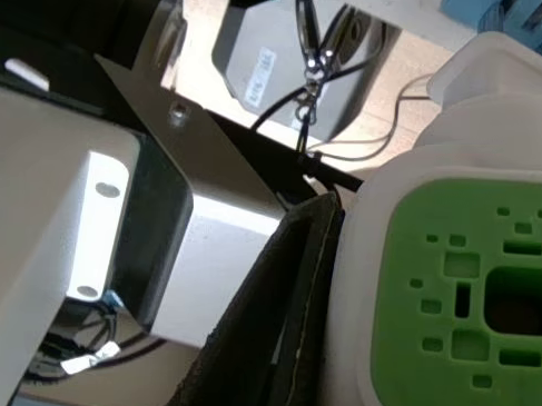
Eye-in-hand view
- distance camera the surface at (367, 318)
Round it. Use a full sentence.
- Looking through the camera, the surface at (367, 318) is about 9 cm away.
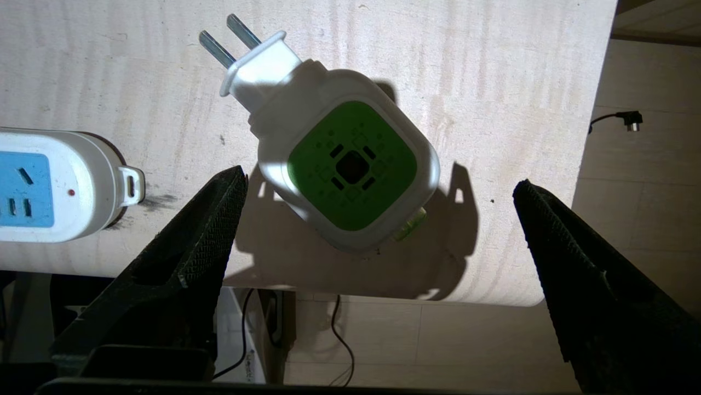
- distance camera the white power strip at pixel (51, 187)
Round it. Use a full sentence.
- Looking through the camera, the white power strip at pixel (51, 187) is about 17 cm away.
